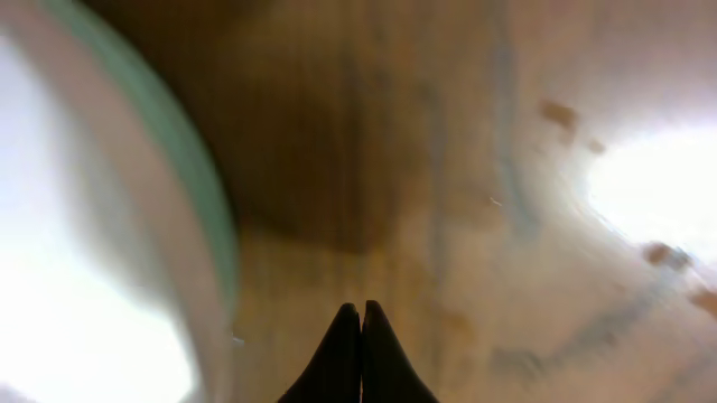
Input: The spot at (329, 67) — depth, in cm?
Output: ~9.4 cm
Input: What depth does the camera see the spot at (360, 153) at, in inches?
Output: ~4.0 in
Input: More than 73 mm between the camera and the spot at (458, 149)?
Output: Yes
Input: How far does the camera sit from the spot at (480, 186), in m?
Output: ~0.097 m
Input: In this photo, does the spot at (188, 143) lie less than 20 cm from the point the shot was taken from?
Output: Yes
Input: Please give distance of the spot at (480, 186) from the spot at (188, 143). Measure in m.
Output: ~0.086 m
